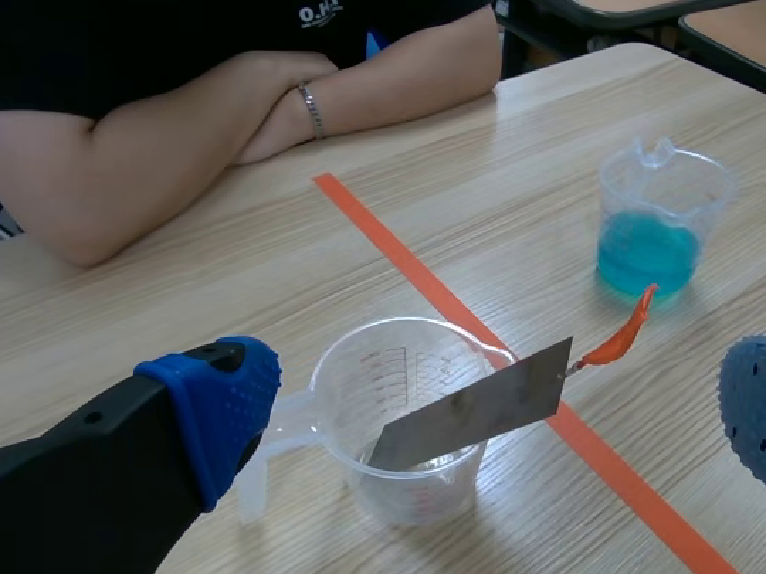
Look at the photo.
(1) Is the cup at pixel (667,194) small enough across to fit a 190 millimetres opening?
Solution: yes
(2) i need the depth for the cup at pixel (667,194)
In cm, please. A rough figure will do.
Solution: 44 centimetres
